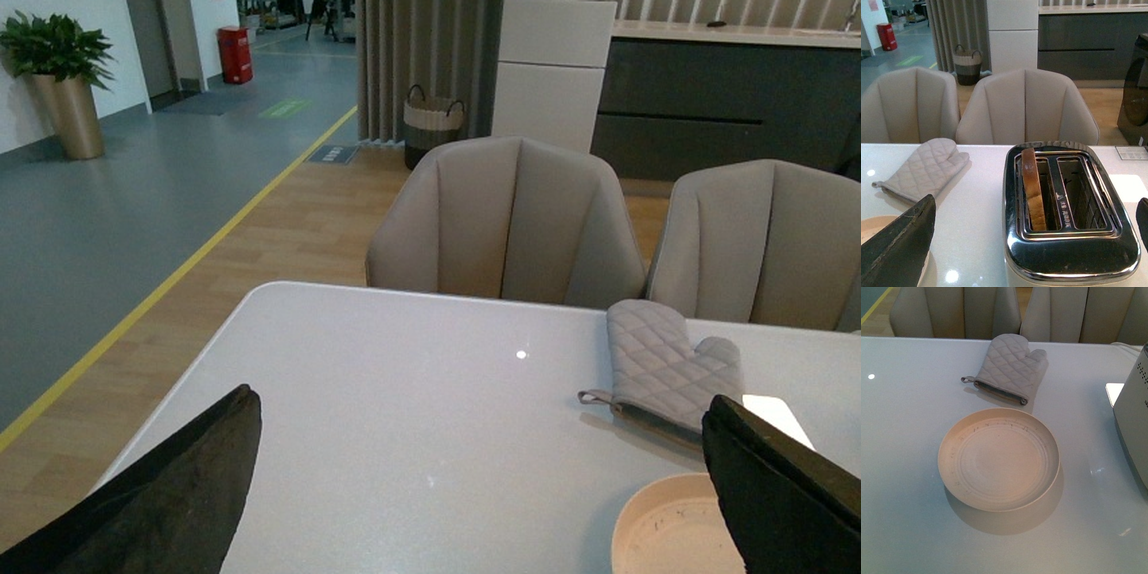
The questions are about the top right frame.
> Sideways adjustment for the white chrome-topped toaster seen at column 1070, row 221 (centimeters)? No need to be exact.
right by 6 cm
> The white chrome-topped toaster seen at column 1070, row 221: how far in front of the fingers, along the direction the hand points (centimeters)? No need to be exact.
13 cm
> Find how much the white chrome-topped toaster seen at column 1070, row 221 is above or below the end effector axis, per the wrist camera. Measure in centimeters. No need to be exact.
down by 15 cm
